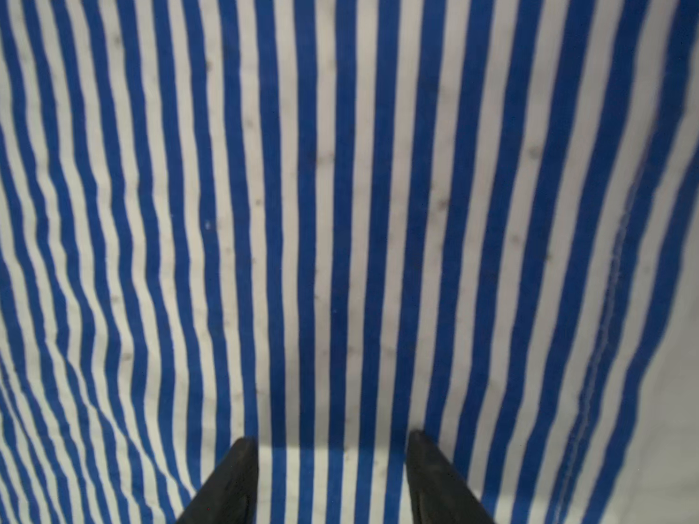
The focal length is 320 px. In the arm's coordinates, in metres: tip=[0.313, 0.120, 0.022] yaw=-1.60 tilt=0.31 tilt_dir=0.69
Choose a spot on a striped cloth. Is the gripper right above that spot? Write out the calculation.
Striped cloth: pixel (321, 227)
Spot straight below the gripper: (331, 436)
Error right in the image ≈ -0.003 m
Error up in the image ≈ 0.063 m
Image right, in the arm's axes = (cos(yaw), sin(yaw)) = (cos(-1.60), sin(-1.60)) = (-0.029, -1.000)
Image up, in the arm's axes = (-sin(yaw), cos(yaw)) = (1.000, -0.029)
Move = error right * image right + error up * image up = -0.003 * (-0.029, -1.000) + 0.063 * (1.000, -0.029) = (0.063, 0.001) m
New position = tip + move = (0.313, 0.120) + (0.063, 0.001) = (0.376, 0.121) m
Distance to move = sqrt(0.063^2 + 0.001^2) = 0.063 m
Lined up (within 0.02 m)? 0.063 >= 0.02, so no
